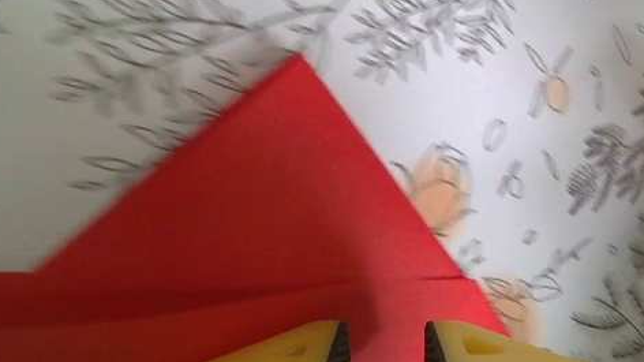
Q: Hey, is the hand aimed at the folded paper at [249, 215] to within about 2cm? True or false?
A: False.
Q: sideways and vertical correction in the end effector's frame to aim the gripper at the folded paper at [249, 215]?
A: Left 2.3cm; up 2.3cm.
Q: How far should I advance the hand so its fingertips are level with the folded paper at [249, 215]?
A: 0.6cm.
